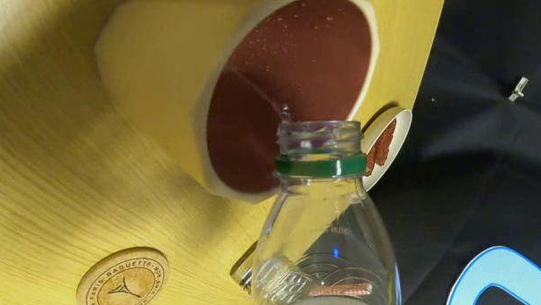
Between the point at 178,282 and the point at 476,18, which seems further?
the point at 476,18

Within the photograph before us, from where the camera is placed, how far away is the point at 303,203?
9.1 cm

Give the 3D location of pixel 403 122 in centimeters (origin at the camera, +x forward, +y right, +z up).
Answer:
(55.2, 26.4, 8.0)

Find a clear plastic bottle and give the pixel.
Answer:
[326,292]

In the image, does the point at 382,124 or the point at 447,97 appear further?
the point at 447,97

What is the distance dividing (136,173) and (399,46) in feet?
1.36

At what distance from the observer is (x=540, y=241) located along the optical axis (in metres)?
0.49

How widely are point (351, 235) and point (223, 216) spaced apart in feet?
0.79

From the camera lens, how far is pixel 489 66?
0.73 m

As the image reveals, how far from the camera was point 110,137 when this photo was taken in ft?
0.53

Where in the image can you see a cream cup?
(172, 63)

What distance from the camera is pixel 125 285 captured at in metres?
0.21

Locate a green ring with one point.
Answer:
(320, 165)

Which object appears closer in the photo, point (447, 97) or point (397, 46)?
point (397, 46)

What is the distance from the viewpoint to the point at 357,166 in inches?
3.51

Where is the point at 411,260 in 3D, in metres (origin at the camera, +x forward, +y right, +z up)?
(0.560, 0.314, -0.275)

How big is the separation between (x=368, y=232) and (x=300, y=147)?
3.8cm

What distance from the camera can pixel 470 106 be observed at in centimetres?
78.5

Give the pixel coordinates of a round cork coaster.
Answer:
[122,282]

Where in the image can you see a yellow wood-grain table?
[12, 148]

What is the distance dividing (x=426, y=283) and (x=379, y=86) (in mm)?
491

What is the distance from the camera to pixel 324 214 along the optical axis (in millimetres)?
88
